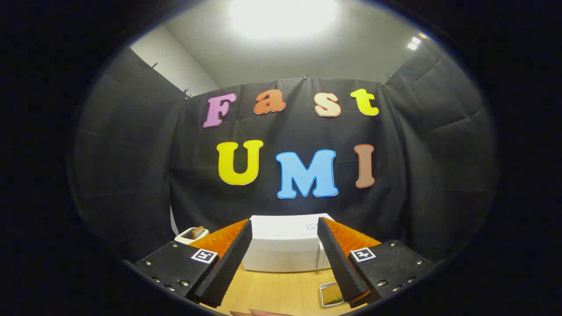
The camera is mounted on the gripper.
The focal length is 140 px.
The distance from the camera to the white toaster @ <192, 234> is 20.1 inches.
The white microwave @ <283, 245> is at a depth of 16.1 inches.
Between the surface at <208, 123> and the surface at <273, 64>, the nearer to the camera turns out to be the surface at <208, 123>.
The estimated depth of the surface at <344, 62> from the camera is 56.1 inches.
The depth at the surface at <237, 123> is 34.9 inches.
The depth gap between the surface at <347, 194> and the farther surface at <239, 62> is 32.6 inches.
